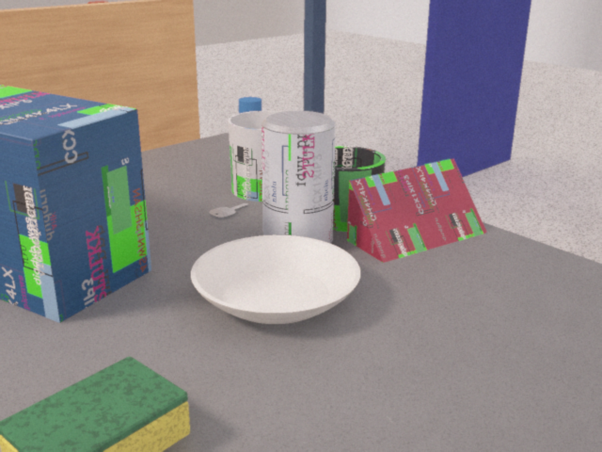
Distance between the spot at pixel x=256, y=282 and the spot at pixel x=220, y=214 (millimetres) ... 157
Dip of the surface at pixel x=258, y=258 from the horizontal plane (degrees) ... 41
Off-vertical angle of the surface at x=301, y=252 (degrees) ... 45
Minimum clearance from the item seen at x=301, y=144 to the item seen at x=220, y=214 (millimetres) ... 60
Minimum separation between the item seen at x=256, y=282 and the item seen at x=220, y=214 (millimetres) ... 107
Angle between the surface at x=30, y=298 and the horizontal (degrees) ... 90
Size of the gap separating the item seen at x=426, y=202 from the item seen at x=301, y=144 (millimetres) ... 15
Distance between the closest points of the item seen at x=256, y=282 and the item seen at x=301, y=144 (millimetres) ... 6
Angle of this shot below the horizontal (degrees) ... 23
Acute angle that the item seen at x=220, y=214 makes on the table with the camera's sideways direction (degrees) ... 46
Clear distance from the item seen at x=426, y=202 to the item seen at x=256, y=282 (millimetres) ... 49
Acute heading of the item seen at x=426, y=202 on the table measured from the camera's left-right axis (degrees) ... 32
